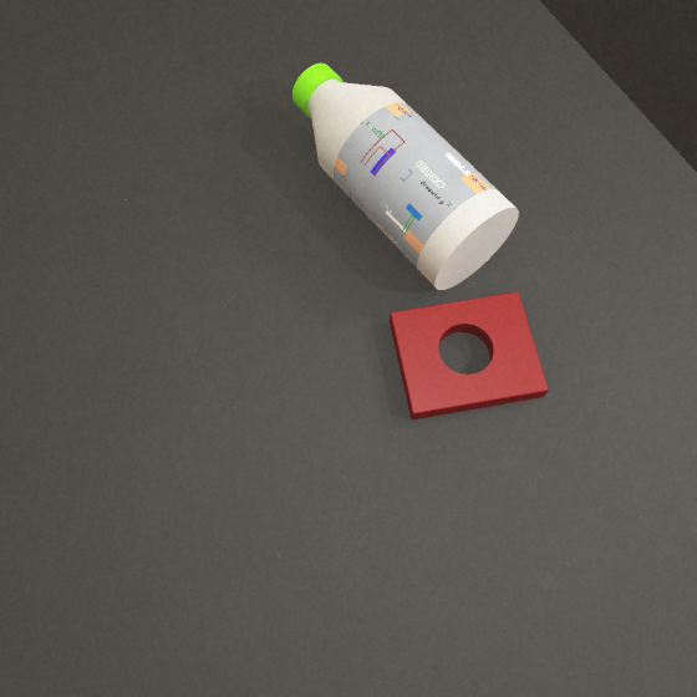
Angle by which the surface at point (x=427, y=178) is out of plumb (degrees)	78
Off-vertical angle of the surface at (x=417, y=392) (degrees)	90
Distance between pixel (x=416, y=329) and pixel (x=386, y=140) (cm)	10
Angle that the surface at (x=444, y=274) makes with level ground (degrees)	89
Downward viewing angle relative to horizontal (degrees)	67
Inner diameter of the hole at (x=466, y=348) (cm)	3
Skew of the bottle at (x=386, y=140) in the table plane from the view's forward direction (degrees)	38
